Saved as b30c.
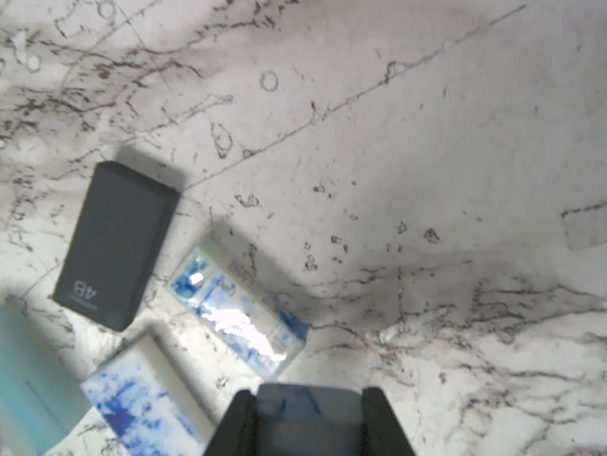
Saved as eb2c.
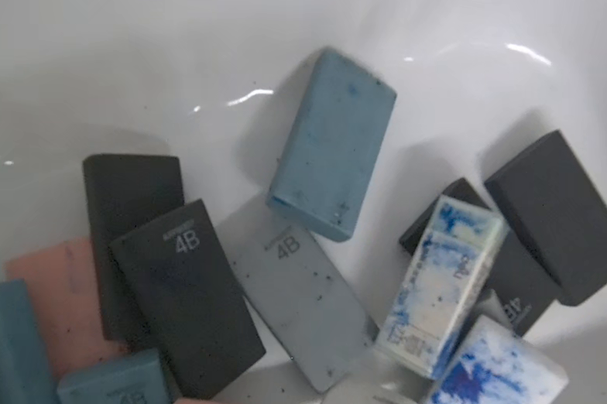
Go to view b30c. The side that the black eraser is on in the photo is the left.
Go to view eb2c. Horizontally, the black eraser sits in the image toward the right.
